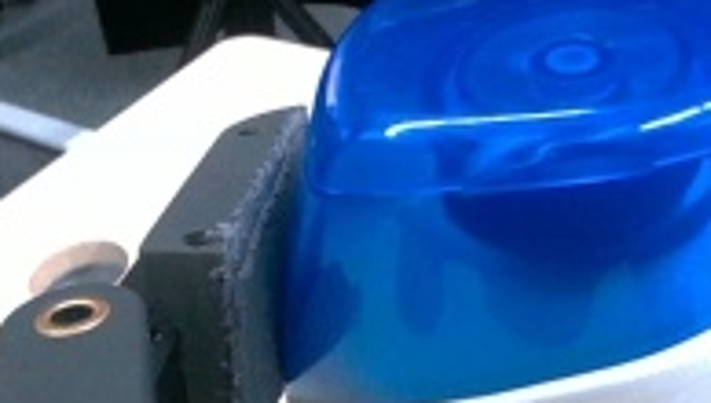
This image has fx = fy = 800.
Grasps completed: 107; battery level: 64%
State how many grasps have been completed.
107 grasps have been completed.
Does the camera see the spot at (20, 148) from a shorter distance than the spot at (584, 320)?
nope
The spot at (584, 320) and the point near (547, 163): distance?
15mm
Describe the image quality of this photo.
The photo is blurry and low in resolution, with bright glare in places.
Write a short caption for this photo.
Close-up of a gripper beside a shiny object
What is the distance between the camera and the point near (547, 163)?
66mm
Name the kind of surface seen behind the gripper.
A white tabletop
